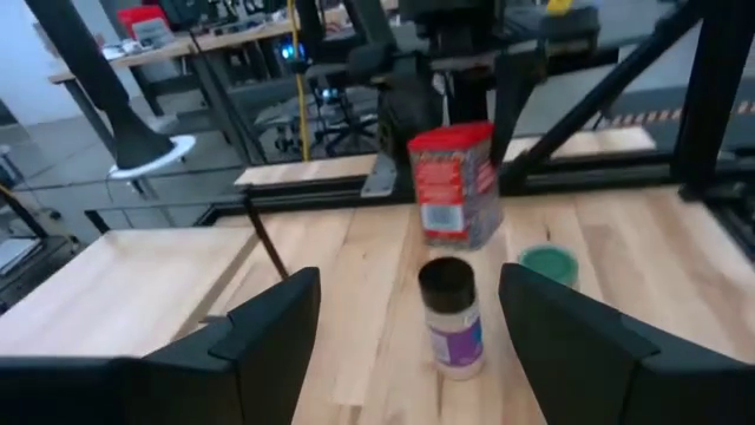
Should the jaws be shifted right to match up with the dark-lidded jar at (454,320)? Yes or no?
yes
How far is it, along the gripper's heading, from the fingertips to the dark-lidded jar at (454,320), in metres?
0.158 metres
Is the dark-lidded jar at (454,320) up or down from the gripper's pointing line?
down
